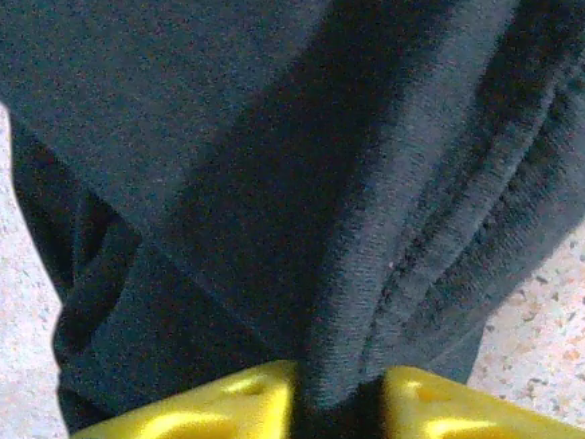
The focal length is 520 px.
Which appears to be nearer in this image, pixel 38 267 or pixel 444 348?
pixel 444 348

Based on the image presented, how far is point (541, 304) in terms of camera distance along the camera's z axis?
129 millimetres

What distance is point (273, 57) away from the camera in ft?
0.350

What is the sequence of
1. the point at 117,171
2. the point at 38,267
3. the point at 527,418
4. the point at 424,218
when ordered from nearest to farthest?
the point at 527,418, the point at 424,218, the point at 117,171, the point at 38,267

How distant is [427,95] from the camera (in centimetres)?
8.7

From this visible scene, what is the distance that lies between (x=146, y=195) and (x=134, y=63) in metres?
0.029

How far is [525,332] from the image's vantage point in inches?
5.27

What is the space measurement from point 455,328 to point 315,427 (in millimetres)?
34

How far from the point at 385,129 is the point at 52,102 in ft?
0.263

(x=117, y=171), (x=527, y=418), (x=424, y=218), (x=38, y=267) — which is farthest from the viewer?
(x=38, y=267)

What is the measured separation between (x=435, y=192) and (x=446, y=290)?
0.061 feet

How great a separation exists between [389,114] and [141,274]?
8.6cm

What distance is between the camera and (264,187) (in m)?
0.110

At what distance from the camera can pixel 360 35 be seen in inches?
3.97

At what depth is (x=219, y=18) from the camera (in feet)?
0.356

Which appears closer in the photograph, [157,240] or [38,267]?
[157,240]

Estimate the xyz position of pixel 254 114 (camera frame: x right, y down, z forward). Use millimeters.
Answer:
(-8, -22, 109)

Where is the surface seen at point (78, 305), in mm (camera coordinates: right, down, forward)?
(-69, 28, 176)

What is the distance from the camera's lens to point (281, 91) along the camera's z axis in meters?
0.107

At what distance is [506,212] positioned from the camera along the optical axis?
0.304 feet

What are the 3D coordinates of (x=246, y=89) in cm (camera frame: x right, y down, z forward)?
(-0.9, -2.7, 10.9)

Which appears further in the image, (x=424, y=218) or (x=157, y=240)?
(x=157, y=240)

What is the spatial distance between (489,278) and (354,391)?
1.34 inches
